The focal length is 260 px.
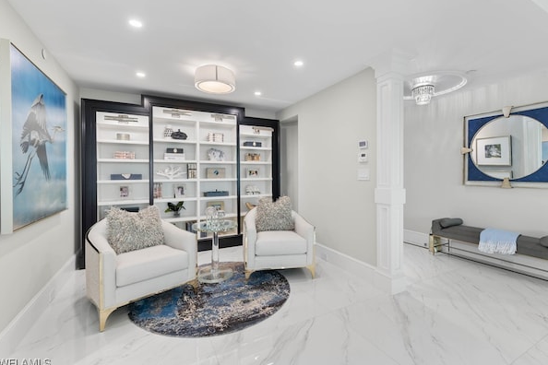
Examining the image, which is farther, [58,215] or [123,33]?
[58,215]

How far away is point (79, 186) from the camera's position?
3796 mm

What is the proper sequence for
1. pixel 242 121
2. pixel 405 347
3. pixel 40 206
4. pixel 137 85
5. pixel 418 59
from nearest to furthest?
pixel 405 347 → pixel 40 206 → pixel 418 59 → pixel 137 85 → pixel 242 121

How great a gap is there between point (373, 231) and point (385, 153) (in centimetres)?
94

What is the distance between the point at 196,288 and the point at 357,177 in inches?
91.2

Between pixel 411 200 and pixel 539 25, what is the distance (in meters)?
3.12

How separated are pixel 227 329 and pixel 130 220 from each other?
60.3 inches

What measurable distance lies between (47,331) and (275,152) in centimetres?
380

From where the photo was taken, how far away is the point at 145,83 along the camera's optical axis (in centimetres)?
369

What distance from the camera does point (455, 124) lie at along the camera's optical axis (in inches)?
159

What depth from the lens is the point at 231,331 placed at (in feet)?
7.08

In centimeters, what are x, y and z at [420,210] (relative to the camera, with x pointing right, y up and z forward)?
(264, -51, 460)

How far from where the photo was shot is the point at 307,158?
437cm

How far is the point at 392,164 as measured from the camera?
9.14 feet

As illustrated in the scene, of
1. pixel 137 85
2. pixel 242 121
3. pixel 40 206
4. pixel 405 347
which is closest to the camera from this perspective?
pixel 405 347

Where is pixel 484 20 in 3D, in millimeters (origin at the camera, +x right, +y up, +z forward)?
(1755, 1347, 2072)

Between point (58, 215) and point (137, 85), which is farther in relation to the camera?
point (137, 85)

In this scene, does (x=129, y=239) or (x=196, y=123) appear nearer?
(x=129, y=239)

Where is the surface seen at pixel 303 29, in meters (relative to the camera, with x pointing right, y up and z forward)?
(0.27, 1.36, 2.27)

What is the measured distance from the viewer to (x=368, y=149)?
122 inches

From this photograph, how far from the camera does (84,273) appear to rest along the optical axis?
3.51m

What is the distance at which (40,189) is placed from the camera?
2.36 metres

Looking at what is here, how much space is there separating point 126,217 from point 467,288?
3.83 metres
